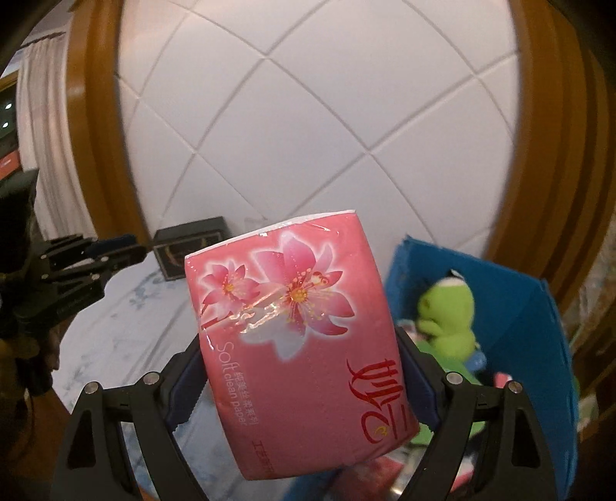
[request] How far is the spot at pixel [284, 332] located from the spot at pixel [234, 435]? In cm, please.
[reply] Around 4.7 centimeters.
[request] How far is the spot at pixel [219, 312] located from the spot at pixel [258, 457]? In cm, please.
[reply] Around 6.0 centimeters.
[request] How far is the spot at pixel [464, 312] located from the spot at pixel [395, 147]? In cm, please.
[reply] Around 45.6 centimeters.
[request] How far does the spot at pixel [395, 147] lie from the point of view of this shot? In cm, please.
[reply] Around 56.6 centimeters.
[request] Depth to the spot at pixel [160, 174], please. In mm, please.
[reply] Around 837 millimeters.
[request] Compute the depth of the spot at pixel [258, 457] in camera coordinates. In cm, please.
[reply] Around 6.7 centimeters.
